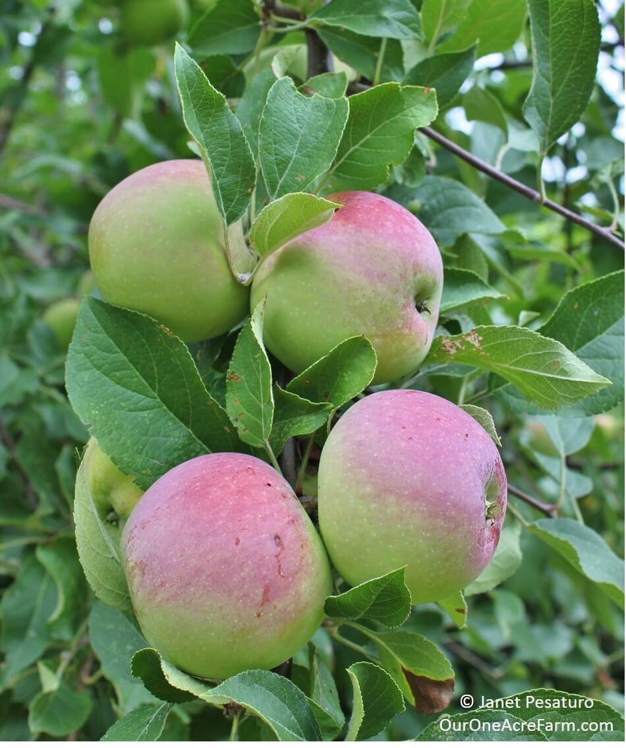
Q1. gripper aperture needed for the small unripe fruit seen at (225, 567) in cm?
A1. 6.7

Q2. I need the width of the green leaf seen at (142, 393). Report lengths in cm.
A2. 4.3

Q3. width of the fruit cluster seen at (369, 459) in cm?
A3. 12.4

